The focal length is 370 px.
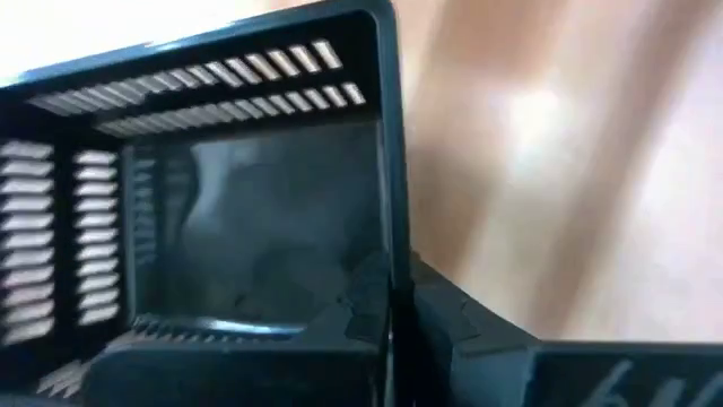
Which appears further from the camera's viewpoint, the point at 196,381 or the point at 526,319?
the point at 526,319

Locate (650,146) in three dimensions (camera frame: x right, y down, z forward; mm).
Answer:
(101, -21, 127)

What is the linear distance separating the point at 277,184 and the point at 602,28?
13.7 centimetres

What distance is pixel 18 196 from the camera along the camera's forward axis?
0.459ft

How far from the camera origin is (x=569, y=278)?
0.133 metres

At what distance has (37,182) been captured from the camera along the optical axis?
14.5 centimetres

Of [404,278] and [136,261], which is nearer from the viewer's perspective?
[404,278]

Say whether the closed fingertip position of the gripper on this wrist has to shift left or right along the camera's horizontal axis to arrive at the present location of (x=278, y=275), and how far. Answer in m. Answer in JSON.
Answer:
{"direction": "left", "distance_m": 0.047}

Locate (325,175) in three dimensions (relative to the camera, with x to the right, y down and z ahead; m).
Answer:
(-0.016, -0.013, 0.151)

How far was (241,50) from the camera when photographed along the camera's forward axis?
0.105m

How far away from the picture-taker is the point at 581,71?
0.132m

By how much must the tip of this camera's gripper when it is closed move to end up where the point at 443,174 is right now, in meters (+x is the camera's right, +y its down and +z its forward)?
(0.020, -0.031, 0.031)

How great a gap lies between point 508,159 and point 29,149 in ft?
0.610

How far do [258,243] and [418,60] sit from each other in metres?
0.101

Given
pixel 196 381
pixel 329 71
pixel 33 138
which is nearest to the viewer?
pixel 196 381

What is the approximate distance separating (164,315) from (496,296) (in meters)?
0.148

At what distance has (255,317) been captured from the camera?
6.28 inches

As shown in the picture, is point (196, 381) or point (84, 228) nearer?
point (196, 381)

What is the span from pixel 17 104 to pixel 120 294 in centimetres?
8.9

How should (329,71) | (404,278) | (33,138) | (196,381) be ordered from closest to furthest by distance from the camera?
1. (196,381)
2. (404,278)
3. (329,71)
4. (33,138)

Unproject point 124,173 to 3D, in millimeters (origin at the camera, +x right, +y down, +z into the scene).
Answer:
(-114, -16, 173)

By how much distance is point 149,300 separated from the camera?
17.2cm

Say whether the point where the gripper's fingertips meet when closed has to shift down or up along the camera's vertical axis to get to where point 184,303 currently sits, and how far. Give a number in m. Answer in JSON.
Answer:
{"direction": "down", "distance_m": 0.025}

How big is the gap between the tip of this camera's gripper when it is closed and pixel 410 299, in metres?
0.029

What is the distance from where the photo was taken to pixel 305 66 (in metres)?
0.114

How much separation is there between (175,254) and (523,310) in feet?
0.496

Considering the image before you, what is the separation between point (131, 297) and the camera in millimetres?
174
